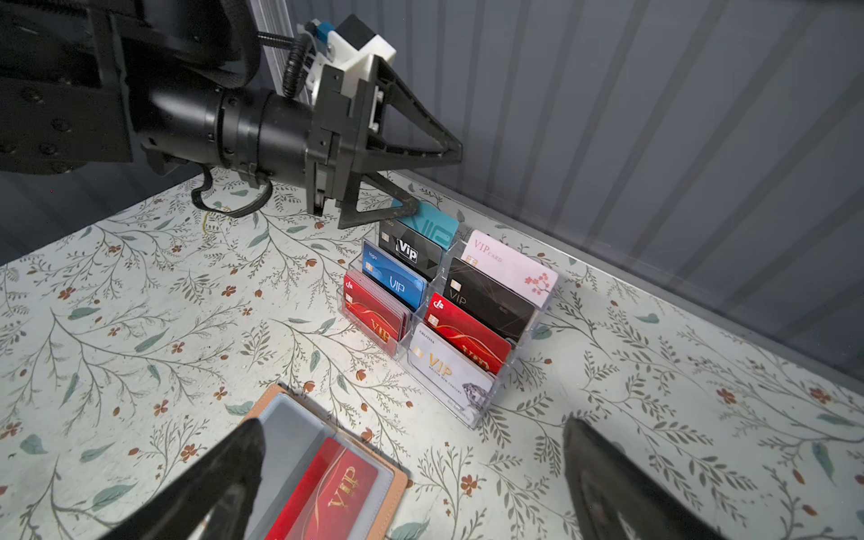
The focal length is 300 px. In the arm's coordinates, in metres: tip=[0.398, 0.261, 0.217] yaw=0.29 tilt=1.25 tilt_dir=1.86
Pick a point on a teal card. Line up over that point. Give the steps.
Teal card: at (439, 222)
Going straight down, the gripper lands at: (410, 527)
Error right in the picture ≈ 0.028 m
Error up in the picture ≈ 0.222 m
Picture right, in the arm's axes = (cos(yaw), sin(yaw)) = (cos(0.29), sin(0.29)) = (0.958, 0.286)
Picture up, in the arm's axes = (-sin(yaw), cos(yaw)) = (-0.286, 0.958)
Move = error right × picture right + error up × picture up = 0.028 × (0.958, 0.286) + 0.222 × (-0.286, 0.958) = (-0.037, 0.221) m
New position = tip + move = (0.398, 0.261) + (-0.037, 0.221) = (0.361, 0.482) m
Length of the move = √((-0.037)² + 0.221²) = 0.224 m
Lined up before moving (within 0.02 m)? 0.224 ≥ 0.02, so no
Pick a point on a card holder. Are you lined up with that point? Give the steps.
Card holder: at (397, 486)
Going straight down, the gripper lands at: (410, 527)
Error right in the picture ≈ -0.012 m
Error up in the picture ≈ 0.024 m
Picture right, in the arm's axes = (cos(yaw), sin(yaw)) = (cos(0.29), sin(0.29)) = (0.958, 0.286)
Picture up, in the arm's axes = (-sin(yaw), cos(yaw)) = (-0.286, 0.958)
Move = error right × picture right + error up × picture up = -0.012 × (0.958, 0.286) + 0.024 × (-0.286, 0.958) = (-0.018, 0.020) m
New position = tip + move = (0.398, 0.261) + (-0.018, 0.020) = (0.380, 0.281) m
Length of the move = √((-0.018)² + 0.020²) = 0.027 m
Lined up (within 0.02 m)? 0.027 ≥ 0.02, so no
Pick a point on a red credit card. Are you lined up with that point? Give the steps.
Red credit card: at (334, 491)
Going straight down, the gripper lands at: (410, 527)
Error right in the picture ≈ -0.062 m
Error up in the picture ≈ 0.022 m
Picture right, in the arm's axes = (cos(yaw), sin(yaw)) = (cos(0.29), sin(0.29)) = (0.958, 0.286)
Picture up, in the arm's axes = (-sin(yaw), cos(yaw)) = (-0.286, 0.958)
Move = error right × picture right + error up × picture up = -0.062 × (0.958, 0.286) + 0.022 × (-0.286, 0.958) = (-0.066, 0.003) m
New position = tip + move = (0.398, 0.261) + (-0.066, 0.003) = (0.332, 0.264) m
Length of the move = √((-0.066)² + 0.003²) = 0.066 m
Lined up (within 0.02 m)? 0.066 ≥ 0.02, so no
